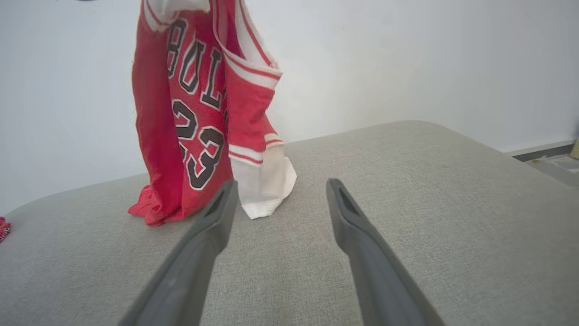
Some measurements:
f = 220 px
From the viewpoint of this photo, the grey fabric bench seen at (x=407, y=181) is 30 centimeters away.
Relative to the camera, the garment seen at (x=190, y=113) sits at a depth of 23 centimeters.
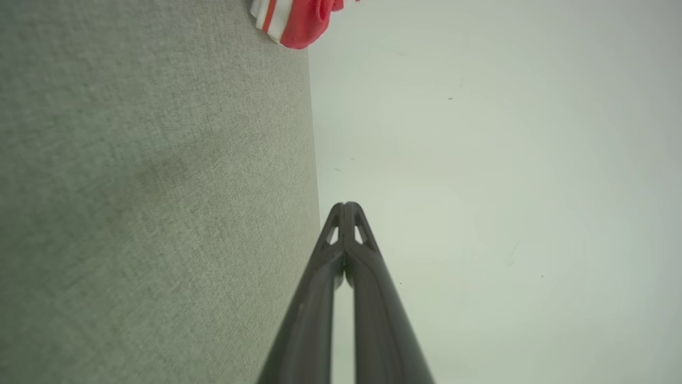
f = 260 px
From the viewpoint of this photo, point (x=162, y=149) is 12 centimeters away.
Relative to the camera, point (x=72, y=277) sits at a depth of 8 centimeters.
